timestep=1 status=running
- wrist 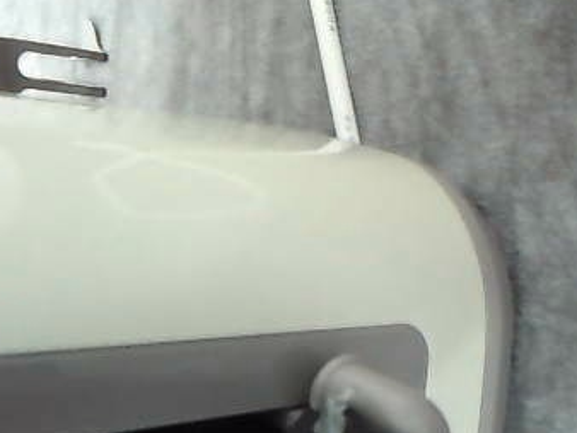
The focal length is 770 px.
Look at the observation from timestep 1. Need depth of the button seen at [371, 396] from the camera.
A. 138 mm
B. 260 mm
A.
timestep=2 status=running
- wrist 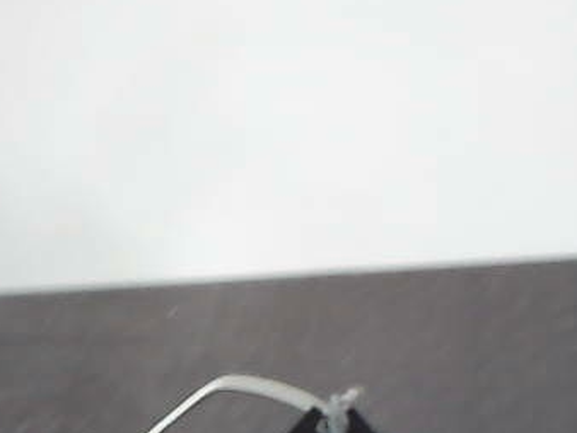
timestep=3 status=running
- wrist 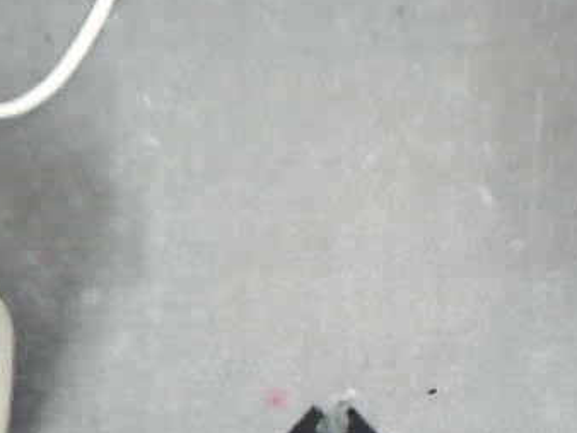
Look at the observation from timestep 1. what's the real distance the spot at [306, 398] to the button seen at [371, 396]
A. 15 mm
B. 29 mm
A.
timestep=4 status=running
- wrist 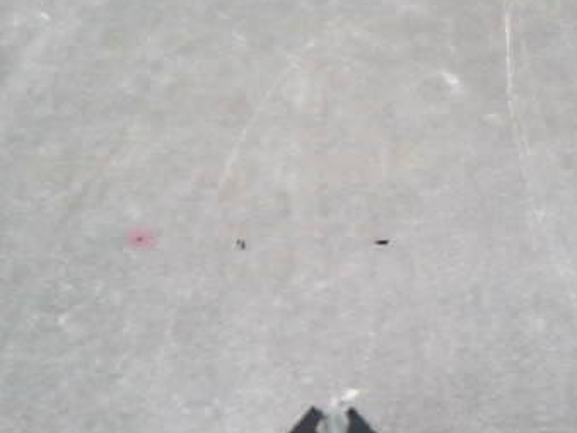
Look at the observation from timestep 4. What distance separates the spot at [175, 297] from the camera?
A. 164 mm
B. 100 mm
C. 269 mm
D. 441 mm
C.
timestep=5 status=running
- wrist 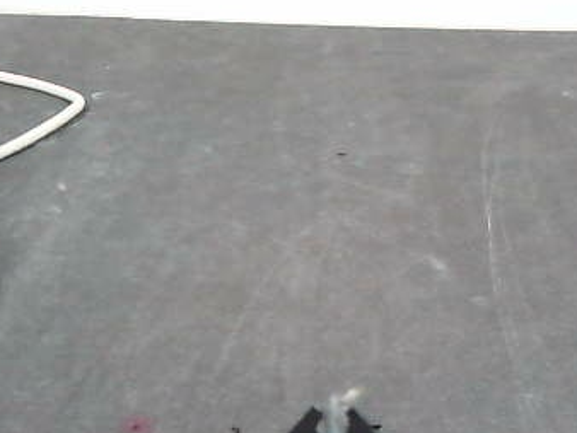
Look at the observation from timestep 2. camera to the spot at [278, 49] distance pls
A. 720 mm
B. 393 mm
A.
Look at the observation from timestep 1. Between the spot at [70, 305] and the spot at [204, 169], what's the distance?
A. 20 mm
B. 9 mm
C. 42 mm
C.
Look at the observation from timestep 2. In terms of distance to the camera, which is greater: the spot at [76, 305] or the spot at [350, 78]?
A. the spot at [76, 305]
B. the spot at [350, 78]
A.
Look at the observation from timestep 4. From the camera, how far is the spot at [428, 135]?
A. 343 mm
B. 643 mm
A.
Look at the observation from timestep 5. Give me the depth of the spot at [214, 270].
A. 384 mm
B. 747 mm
A.
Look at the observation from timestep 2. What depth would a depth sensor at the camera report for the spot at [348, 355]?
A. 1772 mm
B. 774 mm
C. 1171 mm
B.
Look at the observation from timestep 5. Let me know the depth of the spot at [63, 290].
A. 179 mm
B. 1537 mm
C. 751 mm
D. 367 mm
D.
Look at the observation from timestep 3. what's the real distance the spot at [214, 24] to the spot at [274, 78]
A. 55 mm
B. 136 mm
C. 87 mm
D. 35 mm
A.
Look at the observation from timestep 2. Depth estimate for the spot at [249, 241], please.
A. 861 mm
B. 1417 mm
A.
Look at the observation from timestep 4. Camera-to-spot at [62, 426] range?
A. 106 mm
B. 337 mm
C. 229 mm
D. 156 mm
C.
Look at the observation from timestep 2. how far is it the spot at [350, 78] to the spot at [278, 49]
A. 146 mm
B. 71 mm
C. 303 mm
B.
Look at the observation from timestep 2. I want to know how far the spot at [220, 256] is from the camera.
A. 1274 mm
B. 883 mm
B.
